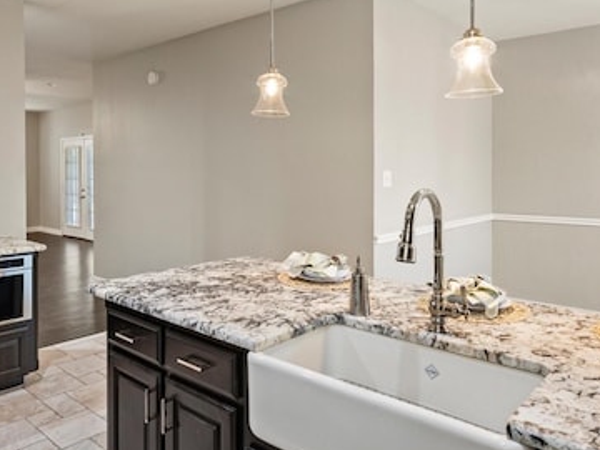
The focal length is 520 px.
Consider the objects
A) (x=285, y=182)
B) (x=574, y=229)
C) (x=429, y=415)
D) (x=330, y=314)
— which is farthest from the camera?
(x=574, y=229)

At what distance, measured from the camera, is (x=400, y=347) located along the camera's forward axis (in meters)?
1.64

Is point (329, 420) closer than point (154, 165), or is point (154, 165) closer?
point (329, 420)

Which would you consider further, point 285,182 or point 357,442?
point 285,182

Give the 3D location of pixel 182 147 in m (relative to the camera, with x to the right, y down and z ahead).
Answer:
(-1.17, -0.77, 5.00)

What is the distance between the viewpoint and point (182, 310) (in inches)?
67.6

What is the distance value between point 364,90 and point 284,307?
227 cm

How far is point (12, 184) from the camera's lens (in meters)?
3.66

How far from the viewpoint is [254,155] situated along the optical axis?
14.3ft

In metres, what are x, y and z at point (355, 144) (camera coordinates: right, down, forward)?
(0.38, -0.58, 3.72)

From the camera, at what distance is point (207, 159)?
15.6 ft

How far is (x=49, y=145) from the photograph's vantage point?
10.9 meters

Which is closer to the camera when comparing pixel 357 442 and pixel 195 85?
pixel 357 442

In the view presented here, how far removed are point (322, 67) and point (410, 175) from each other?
1.07 meters

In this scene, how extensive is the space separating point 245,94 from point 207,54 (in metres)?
0.68

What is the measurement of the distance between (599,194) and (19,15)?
17.1ft

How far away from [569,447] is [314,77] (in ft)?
10.9

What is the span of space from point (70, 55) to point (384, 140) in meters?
4.03

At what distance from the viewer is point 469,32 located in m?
1.89

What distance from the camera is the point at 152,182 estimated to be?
211 inches

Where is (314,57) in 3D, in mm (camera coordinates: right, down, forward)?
(95, -1269, 3909)

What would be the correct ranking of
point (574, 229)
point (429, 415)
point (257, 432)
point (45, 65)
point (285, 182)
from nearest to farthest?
point (429, 415) < point (257, 432) < point (285, 182) < point (574, 229) < point (45, 65)

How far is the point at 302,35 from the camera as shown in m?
3.98
